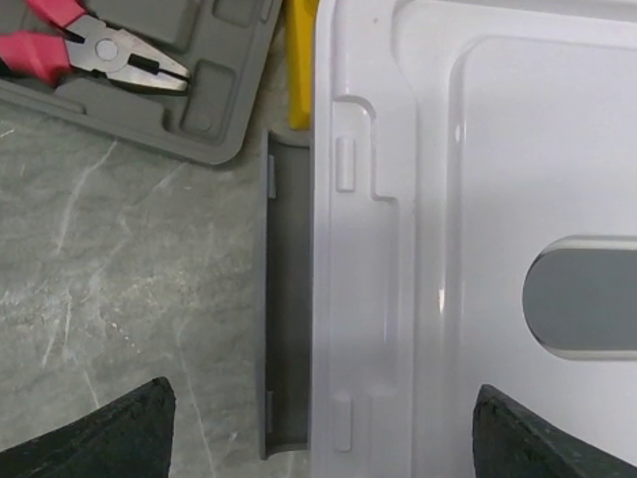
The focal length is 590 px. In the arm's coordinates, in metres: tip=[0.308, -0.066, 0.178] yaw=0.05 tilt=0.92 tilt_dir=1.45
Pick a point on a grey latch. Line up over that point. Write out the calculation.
Grey latch: at (287, 239)
Where the gripper would land: (314, 387)
Offset right in the image ≈ -0.006 m
Offset up in the image ≈ 0.044 m
Image right, in the arm's axes = (cos(yaw), sin(yaw)) = (cos(0.05), sin(0.05)) = (0.999, 0.050)
Image up, in the arm's axes = (-sin(yaw), cos(yaw)) = (-0.050, 0.999)
Move = offset right × image right + offset up × image up = -0.006 × (0.999, 0.050) + 0.044 × (-0.050, 0.999) = (-0.008, 0.044) m
New position = tip + move = (0.308, -0.066) + (-0.008, 0.044) = (0.300, -0.022) m
Distance to move = √((-0.008)² + 0.044²) = 0.045 m
Lined up before the move (within 0.02 m)? 0.045 ≥ 0.02, so no
